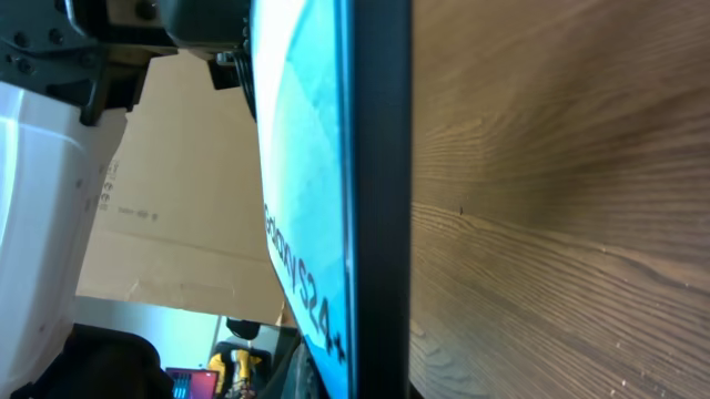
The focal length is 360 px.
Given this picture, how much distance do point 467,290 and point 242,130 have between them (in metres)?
0.640

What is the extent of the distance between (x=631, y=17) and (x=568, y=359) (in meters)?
0.274

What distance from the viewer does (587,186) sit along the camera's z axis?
0.945 feet

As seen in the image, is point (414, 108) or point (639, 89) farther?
point (414, 108)

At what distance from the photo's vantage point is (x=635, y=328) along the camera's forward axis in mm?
232

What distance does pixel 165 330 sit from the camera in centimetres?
319.7

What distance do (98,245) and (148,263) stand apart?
10.7cm

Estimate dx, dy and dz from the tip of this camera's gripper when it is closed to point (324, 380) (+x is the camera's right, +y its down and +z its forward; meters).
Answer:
(-0.005, -0.003, -0.033)

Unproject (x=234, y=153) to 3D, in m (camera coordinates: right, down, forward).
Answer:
(-0.271, -0.103, 0.832)

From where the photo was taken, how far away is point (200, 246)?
802 mm

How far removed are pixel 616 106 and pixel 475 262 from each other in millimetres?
199

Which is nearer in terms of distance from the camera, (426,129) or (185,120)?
(426,129)

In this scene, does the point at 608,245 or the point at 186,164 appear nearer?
the point at 608,245

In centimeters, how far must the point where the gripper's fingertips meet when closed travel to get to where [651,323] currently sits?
23.3

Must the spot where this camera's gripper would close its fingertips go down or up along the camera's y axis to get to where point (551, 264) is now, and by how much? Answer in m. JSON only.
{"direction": "down", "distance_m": 0.022}

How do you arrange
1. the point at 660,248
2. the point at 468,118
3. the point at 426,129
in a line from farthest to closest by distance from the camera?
the point at 426,129 > the point at 468,118 > the point at 660,248

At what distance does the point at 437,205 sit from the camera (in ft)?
1.663

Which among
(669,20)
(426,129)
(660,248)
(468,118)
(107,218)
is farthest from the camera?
(107,218)

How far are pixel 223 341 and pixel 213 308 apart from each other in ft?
9.339

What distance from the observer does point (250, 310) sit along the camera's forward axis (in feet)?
2.723

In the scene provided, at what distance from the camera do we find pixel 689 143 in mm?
226

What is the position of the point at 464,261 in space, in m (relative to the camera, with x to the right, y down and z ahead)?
(0.131, 0.074, 0.420)

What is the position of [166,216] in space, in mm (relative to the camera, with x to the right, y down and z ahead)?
(-408, 42, 790)

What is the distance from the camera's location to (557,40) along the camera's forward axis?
35.5 centimetres

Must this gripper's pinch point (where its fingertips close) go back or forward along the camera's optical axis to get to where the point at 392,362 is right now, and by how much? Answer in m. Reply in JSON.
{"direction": "back", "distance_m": 0.038}

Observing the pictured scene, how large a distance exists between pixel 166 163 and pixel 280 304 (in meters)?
0.412

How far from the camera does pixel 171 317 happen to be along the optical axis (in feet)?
10.557
